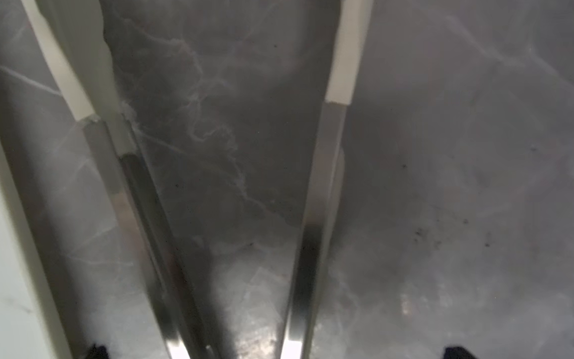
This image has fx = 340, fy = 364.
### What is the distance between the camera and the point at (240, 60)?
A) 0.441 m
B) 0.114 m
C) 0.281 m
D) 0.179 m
B) 0.114 m

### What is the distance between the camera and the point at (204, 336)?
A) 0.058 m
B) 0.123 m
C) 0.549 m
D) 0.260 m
B) 0.123 m

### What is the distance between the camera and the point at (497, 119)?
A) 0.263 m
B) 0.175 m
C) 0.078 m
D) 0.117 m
D) 0.117 m

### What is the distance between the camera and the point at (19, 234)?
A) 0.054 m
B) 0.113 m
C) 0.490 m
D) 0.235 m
B) 0.113 m

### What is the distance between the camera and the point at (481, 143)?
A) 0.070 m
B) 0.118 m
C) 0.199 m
B) 0.118 m

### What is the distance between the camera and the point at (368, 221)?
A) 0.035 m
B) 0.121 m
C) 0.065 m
B) 0.121 m

